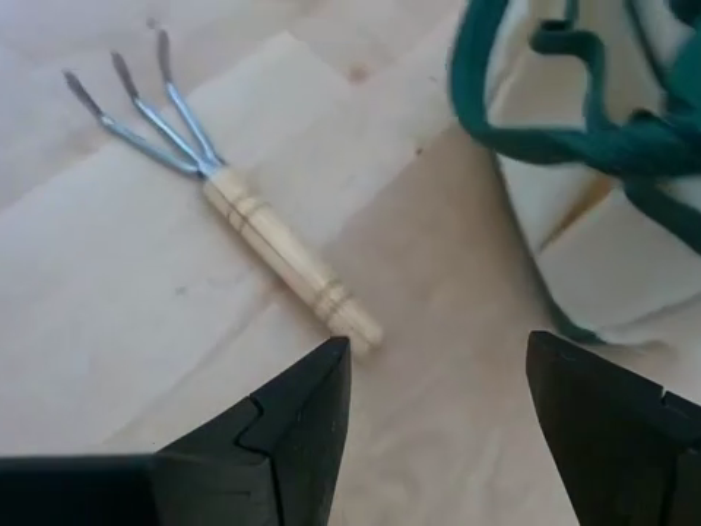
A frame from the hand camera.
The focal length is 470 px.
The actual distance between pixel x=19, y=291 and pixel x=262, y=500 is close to 15.2 cm.
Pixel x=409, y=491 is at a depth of 16.7 cm.
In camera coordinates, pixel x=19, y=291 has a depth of 16.8 cm.
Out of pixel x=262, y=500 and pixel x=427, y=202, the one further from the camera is pixel x=427, y=202.
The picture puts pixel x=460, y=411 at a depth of 18.1 cm.
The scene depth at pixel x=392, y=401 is 17.8 cm.
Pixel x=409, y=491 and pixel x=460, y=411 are 3.6 cm apart.
